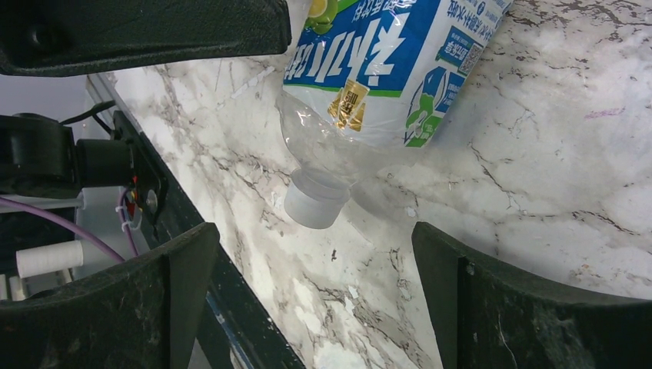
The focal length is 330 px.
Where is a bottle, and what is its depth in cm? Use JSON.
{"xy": [386, 58], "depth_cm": 11.1}
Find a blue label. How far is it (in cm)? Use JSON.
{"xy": [365, 50], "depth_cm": 11.4}
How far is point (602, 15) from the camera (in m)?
0.120
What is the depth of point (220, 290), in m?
0.329
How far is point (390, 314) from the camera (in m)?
0.192
